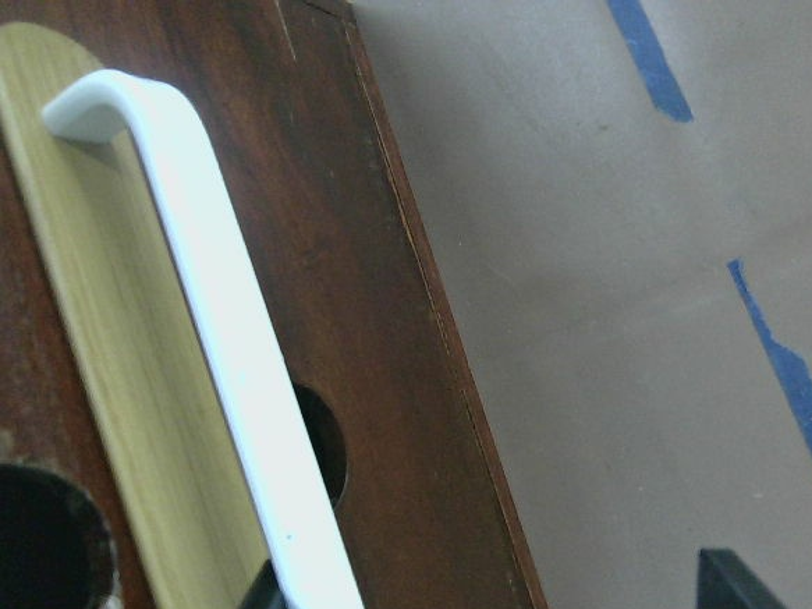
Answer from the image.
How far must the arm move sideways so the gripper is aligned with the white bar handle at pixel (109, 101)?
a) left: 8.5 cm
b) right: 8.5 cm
a) left: 8.5 cm
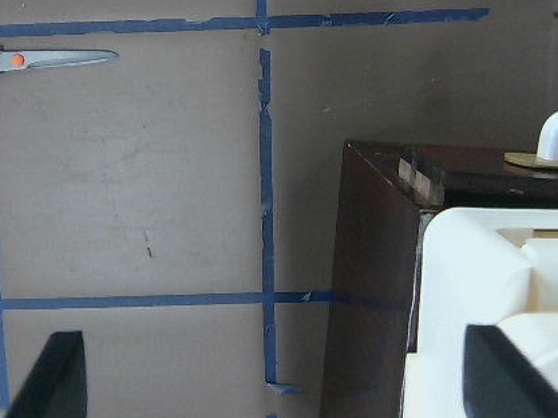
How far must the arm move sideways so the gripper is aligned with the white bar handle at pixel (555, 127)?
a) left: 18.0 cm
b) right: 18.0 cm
b) right: 18.0 cm
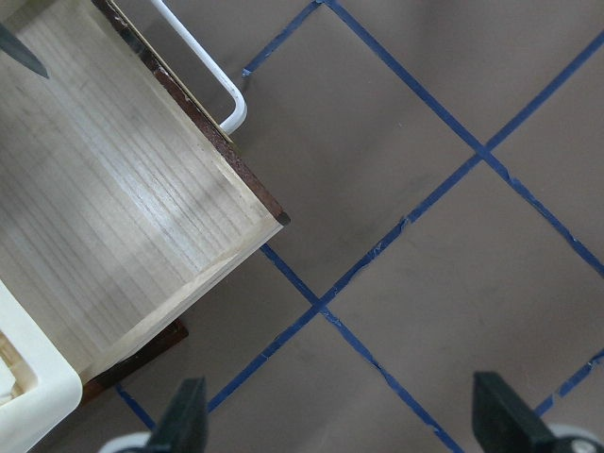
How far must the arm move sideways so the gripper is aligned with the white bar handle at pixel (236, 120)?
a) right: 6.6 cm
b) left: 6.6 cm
b) left: 6.6 cm
